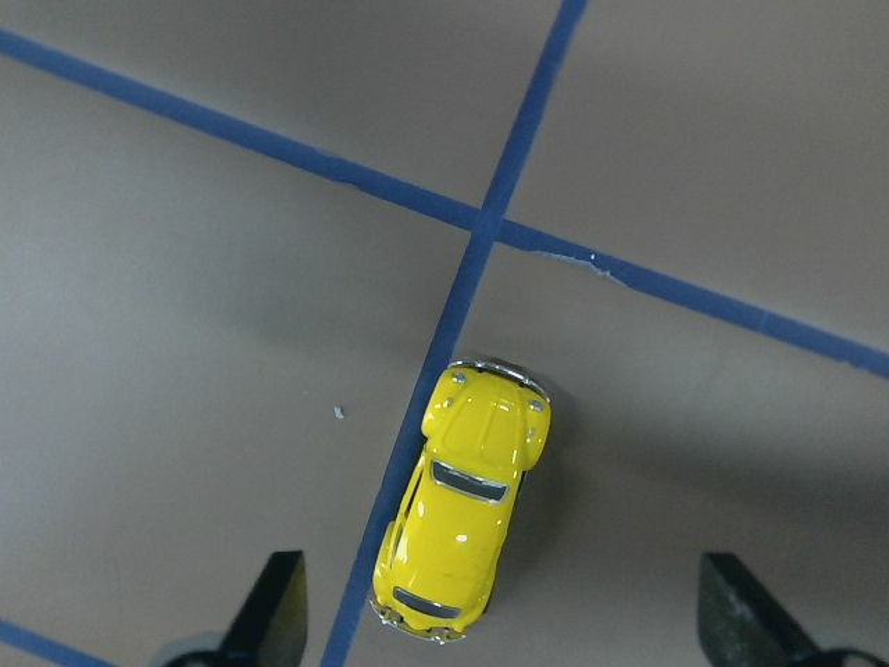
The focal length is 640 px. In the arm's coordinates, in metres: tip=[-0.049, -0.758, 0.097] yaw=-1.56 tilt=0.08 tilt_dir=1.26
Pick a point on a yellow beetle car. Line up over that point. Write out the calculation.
Yellow beetle car: pixel (486, 420)
Where the gripper would land: (497, 482)
Offset right in the image: about -0.004 m
Offset up in the image: about 0.021 m
Image right, in the arm's axes = (cos(yaw), sin(yaw)) = (cos(-1.56), sin(-1.56)) = (0.011, -1.000)
Image up, in the arm's axes = (-sin(yaw), cos(yaw)) = (1.000, 0.011)
Move = offset right * image right + offset up * image up = -0.004 * (0.011, -1.000) + 0.021 * (1.000, 0.011) = (0.021, 0.004) m
Target = tip + move = (-0.049, -0.758) + (0.021, 0.004) = (-0.028, -0.754) m
Length of the move = sqrt(0.021^2 + 0.004^2) = 0.021 m
Lined up before moving (within 0.02 m)? 0.021 >= 0.02, so no
